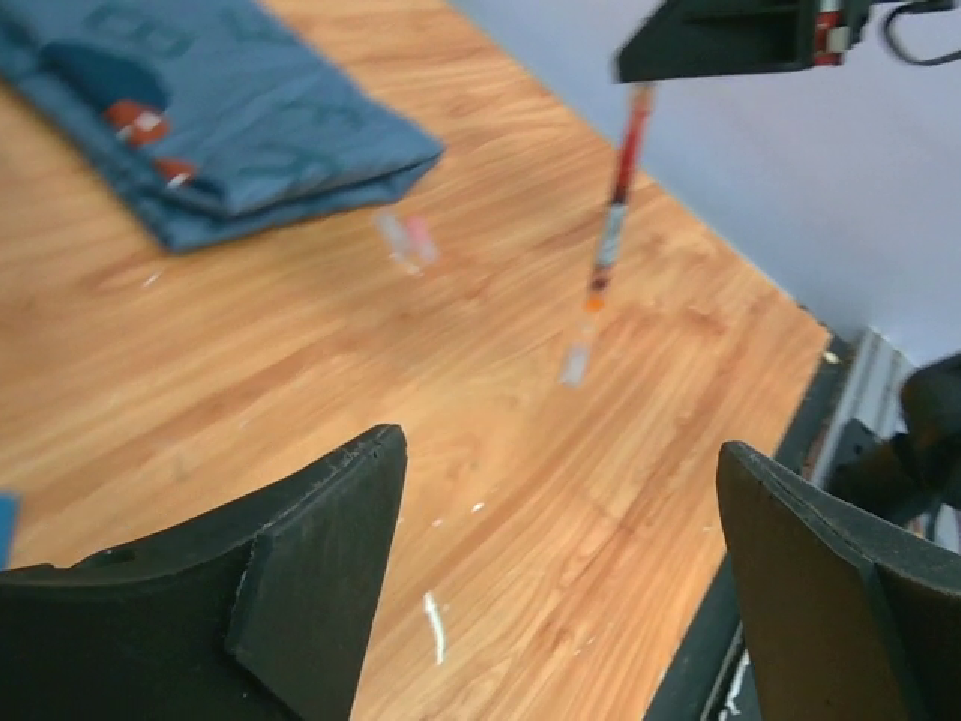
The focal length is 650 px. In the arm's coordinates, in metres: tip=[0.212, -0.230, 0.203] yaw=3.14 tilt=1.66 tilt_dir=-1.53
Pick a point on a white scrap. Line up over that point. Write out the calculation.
White scrap: at (430, 601)
Going straight down, the gripper lands at: (362, 703)
Offset right in the picture ≈ 0.021 m
Offset up in the picture ≈ 0.050 m
Picture right, in the arm's axes = (cos(yaw), sin(yaw)) = (cos(3.14), sin(3.14)) = (-1.000, 0.002)
Picture up, in the arm's axes = (-sin(yaw), cos(yaw)) = (-0.002, -1.000)
Move = offset right · picture right + offset up · picture up = 0.021 · (-1.000, 0.002) + 0.050 · (-0.002, -1.000) = (-0.021, -0.050) m
New position = tip + move = (0.212, -0.230) + (-0.021, -0.050) = (0.191, -0.280) m
Distance to move = √((-0.021)² + (-0.050)²) = 0.054 m
Lined up to begin with (within 0.02 m)? 0.054 ≥ 0.02, so no
